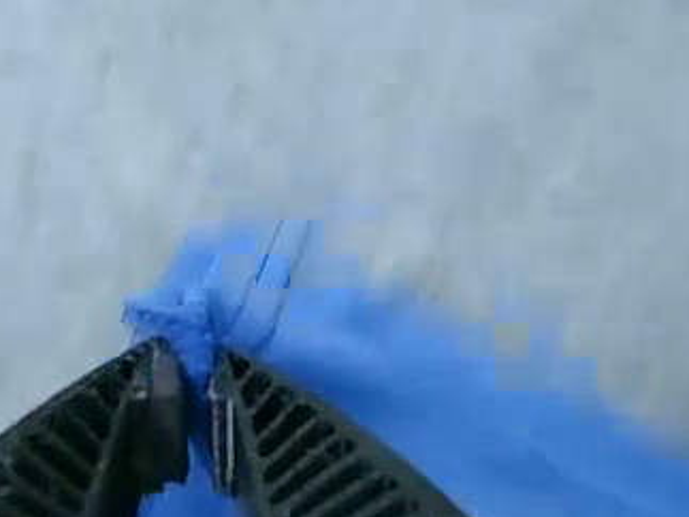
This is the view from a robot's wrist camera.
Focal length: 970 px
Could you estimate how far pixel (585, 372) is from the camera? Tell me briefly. Around 254 millimetres.
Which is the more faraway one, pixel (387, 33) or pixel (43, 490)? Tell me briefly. Pixel (387, 33) is the farther one.
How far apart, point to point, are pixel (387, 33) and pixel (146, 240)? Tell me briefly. 88 millimetres
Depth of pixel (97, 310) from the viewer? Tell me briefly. It's roughly 233 millimetres from the lens.
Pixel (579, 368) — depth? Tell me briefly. Its depth is about 253 millimetres.
